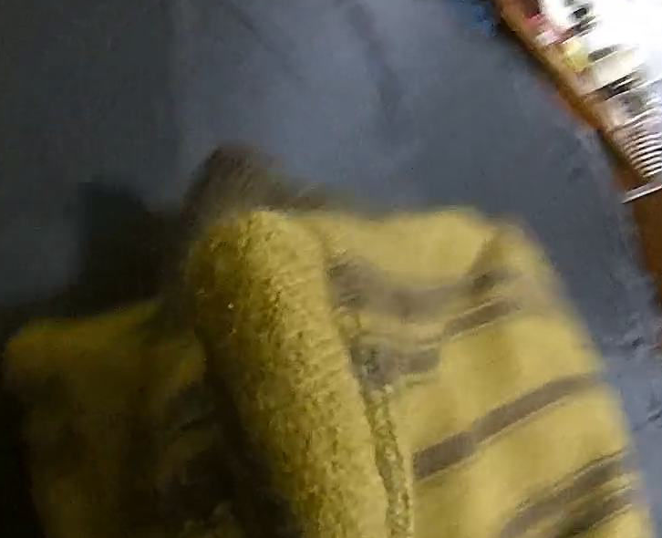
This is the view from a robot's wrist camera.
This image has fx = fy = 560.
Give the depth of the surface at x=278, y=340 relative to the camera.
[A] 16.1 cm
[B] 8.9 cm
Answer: B
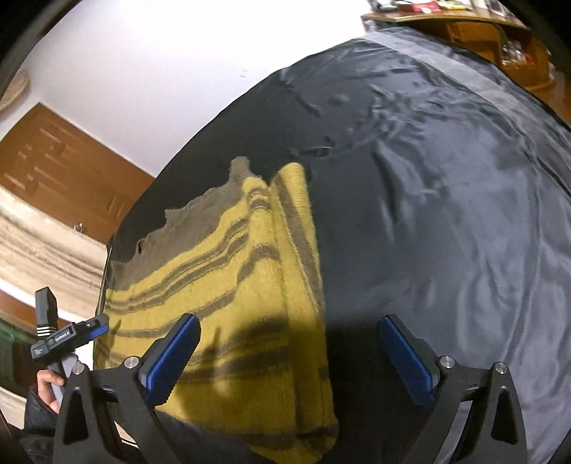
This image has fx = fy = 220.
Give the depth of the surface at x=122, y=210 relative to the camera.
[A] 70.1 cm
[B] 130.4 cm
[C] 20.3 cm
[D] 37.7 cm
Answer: B
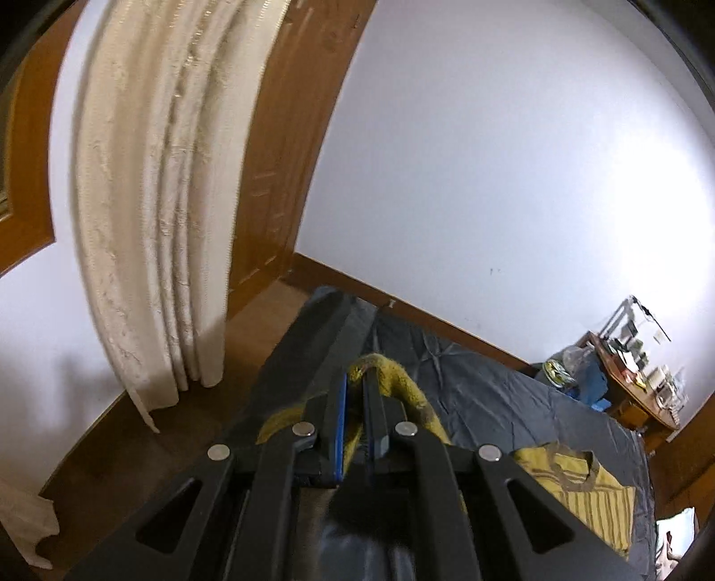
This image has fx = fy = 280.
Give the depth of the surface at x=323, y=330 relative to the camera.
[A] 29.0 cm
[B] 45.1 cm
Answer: B
